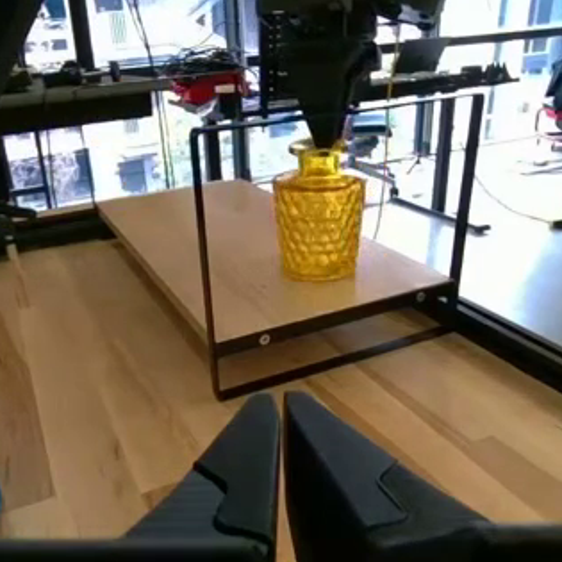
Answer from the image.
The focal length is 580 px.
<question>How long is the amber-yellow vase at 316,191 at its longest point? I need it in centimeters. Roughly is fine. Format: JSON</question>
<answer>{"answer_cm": 10}</answer>
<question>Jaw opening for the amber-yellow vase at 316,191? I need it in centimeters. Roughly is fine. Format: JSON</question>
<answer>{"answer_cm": 6}</answer>
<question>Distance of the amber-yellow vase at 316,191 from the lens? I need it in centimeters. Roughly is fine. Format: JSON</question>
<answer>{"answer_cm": 43}</answer>
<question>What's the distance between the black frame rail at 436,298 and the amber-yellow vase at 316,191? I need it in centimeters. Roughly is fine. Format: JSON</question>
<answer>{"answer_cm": 13}</answer>
